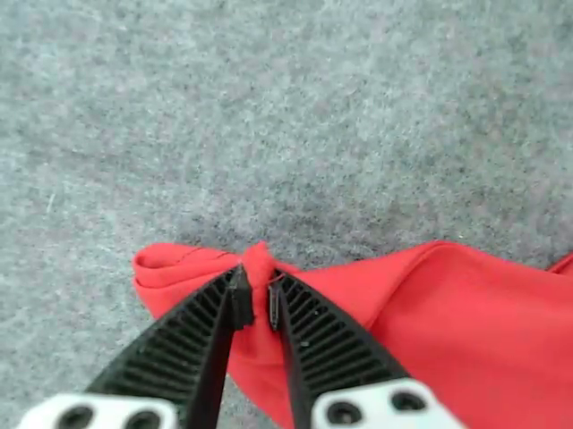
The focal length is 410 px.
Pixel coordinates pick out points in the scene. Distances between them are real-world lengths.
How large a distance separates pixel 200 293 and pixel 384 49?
3.77 inches

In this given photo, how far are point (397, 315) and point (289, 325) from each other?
2.30 inches

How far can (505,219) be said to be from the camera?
14.4 centimetres

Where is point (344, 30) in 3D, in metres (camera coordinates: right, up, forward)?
(0.021, 0.058, 0.132)

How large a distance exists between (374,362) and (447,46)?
0.103 metres

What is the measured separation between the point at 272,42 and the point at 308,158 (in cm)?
3.9

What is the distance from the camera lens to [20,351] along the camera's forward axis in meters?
0.151

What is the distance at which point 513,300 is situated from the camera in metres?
0.143

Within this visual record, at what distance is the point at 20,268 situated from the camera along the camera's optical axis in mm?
145

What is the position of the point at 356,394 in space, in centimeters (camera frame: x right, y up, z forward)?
(1.4, -3.3, 7.5)

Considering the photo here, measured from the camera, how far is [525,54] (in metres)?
0.133

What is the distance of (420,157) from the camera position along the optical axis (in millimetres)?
139

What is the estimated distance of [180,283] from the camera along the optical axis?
0.431 ft

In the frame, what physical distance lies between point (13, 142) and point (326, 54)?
0.108 meters

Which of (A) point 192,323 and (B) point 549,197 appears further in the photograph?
(B) point 549,197

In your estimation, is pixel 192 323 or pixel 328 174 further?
pixel 328 174

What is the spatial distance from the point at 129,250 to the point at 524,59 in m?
0.148

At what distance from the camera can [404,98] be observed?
0.136 metres

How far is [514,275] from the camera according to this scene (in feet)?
0.466

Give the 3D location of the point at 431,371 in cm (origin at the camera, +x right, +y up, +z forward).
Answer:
(5.6, -5.8, 14.8)
